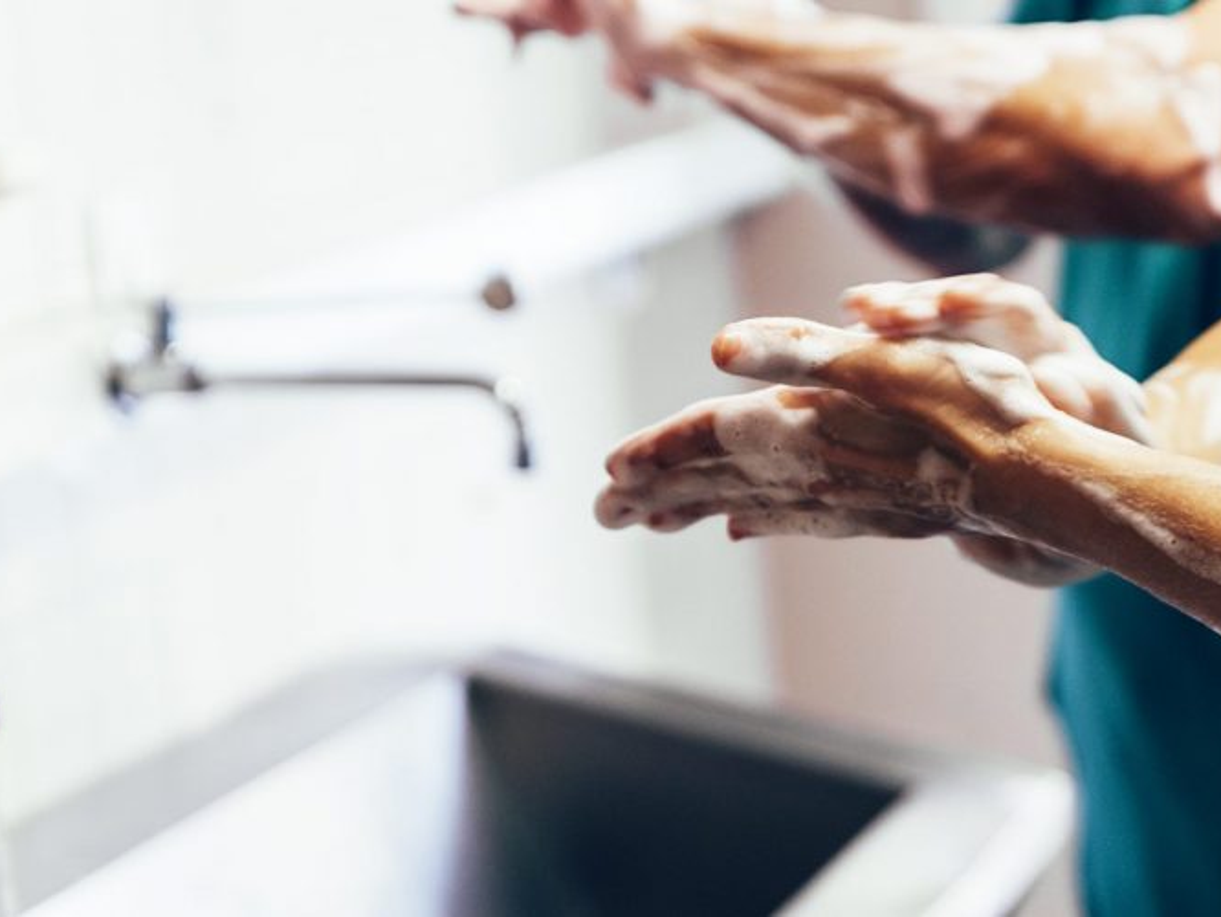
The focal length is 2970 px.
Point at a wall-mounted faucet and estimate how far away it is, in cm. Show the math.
Position in the image: (191, 376)
Edges: (109, 364), (517, 397)
Apparent size = √((517 - 109)² + (397 - 364)²) = 409 px
Real size ≈ 21.0 cm
Distance from the camera = focal length · real size / apparent size = 2970 · 21.0 / 409 = 152.5 cm
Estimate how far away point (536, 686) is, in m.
1.577
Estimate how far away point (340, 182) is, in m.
1.724
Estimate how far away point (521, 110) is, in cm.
191.9
